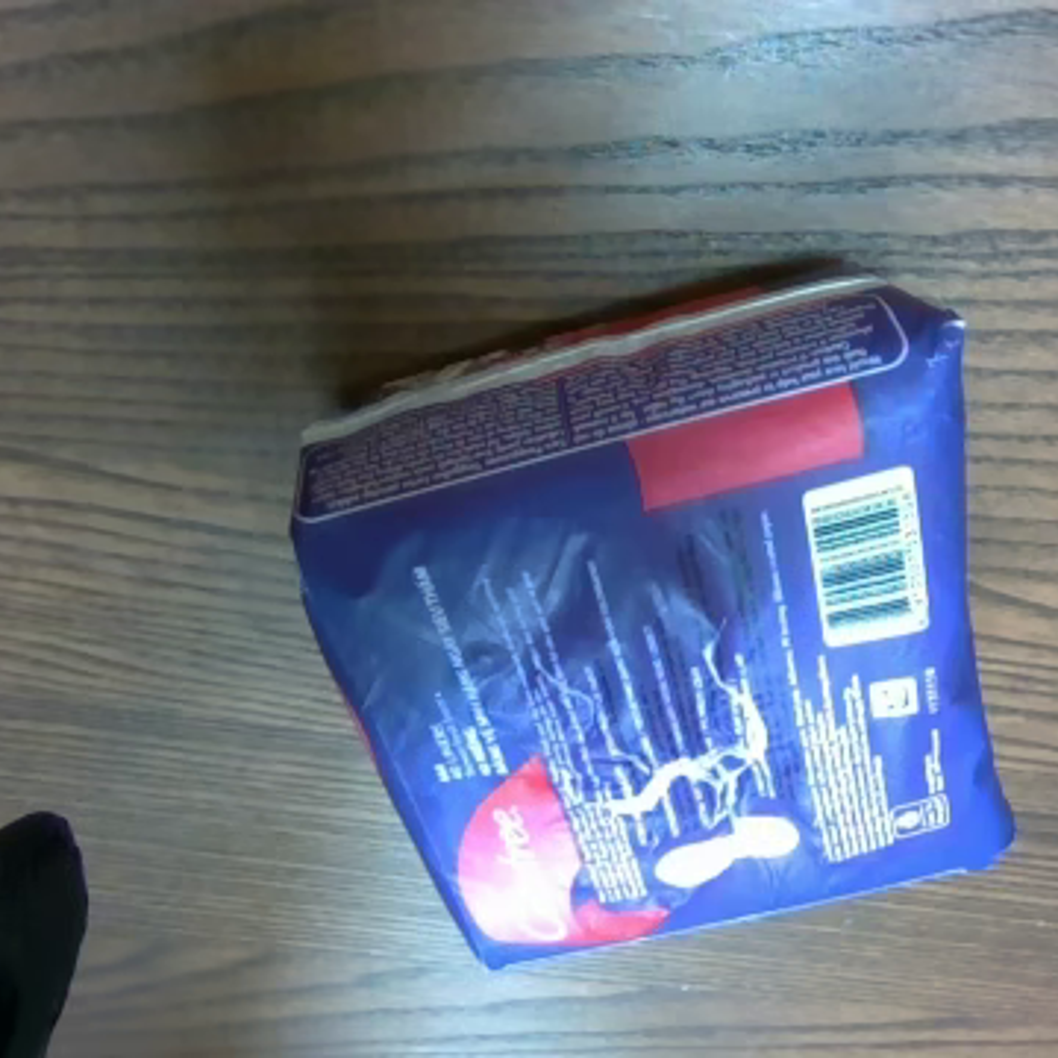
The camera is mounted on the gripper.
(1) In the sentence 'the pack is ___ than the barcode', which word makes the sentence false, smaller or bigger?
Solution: smaller
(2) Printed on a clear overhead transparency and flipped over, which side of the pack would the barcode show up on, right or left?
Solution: left
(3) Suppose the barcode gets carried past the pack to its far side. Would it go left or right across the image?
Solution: left
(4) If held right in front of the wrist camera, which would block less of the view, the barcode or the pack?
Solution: the barcode
